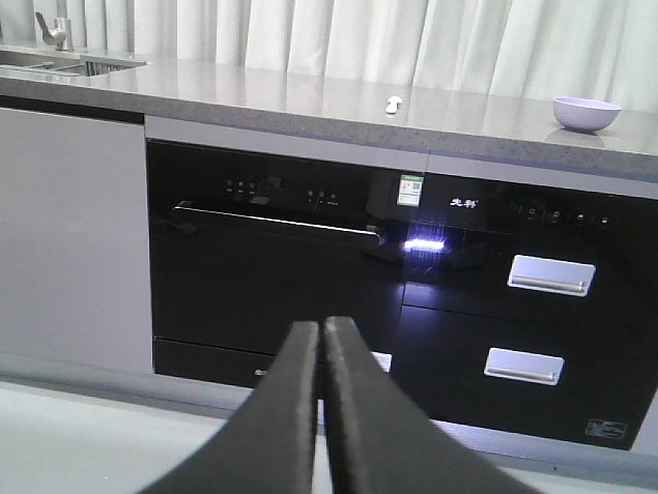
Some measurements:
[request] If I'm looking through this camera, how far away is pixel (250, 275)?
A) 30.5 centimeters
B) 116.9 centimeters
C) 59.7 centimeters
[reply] B) 116.9 centimeters
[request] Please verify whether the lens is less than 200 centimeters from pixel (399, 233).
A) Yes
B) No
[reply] A) Yes
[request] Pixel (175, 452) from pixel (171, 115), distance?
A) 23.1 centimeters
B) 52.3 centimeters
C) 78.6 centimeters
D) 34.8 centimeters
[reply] C) 78.6 centimeters
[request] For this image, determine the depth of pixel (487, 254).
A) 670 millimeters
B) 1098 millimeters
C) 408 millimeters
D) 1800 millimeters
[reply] B) 1098 millimeters
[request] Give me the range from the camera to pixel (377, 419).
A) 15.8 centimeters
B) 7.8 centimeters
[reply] B) 7.8 centimeters
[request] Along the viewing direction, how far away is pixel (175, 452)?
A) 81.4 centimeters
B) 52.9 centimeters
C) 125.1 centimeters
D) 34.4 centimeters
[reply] C) 125.1 centimeters
